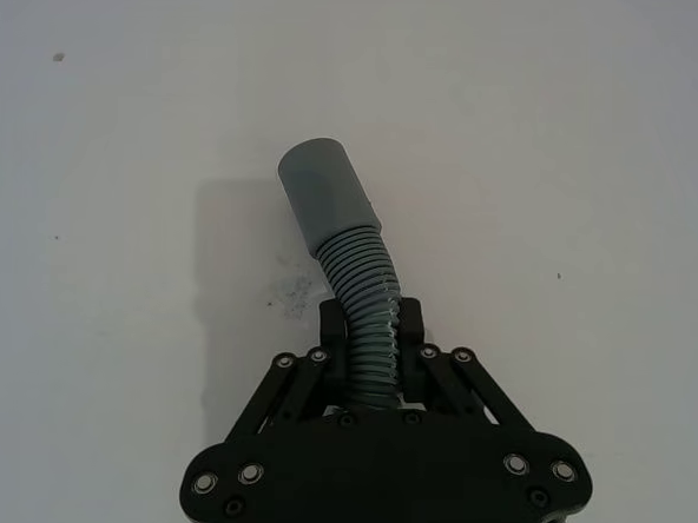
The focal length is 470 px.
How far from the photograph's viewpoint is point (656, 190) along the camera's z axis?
19.8cm

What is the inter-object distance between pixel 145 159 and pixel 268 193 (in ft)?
0.177

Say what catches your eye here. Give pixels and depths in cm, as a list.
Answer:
- open-ended tube (328, 189): 17.3 cm

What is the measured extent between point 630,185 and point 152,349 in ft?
0.682

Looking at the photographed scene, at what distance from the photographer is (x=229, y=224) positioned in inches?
7.34

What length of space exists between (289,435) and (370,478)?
23 millimetres

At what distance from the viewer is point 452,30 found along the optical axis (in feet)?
0.750

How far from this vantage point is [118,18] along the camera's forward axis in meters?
0.227

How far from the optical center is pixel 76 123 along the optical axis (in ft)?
0.660

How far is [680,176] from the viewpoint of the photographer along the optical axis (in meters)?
0.200

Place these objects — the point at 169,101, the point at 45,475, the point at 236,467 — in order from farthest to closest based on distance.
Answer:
1. the point at 169,101
2. the point at 45,475
3. the point at 236,467

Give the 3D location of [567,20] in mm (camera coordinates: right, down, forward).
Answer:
(113, -125, 235)

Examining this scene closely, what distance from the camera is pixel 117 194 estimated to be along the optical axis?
0.188 m

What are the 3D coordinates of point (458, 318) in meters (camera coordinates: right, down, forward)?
(0.042, 0.022, 0.180)

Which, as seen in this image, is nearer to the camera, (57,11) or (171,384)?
(171,384)

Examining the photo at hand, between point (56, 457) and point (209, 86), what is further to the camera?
point (209, 86)

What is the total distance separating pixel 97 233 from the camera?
183 millimetres

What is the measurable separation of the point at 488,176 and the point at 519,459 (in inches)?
5.12
